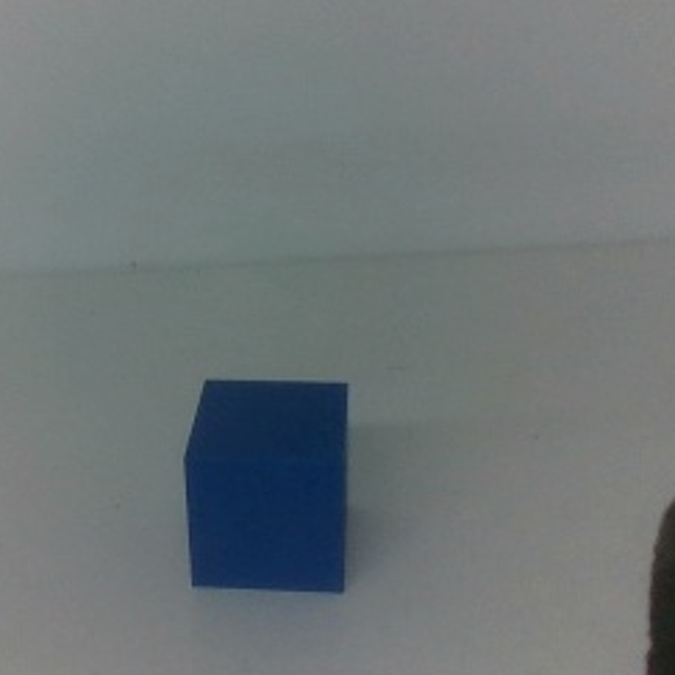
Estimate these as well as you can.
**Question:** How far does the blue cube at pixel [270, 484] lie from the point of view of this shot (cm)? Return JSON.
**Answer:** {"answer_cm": 39.5}

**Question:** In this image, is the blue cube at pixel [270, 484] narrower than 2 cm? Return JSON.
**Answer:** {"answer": false}

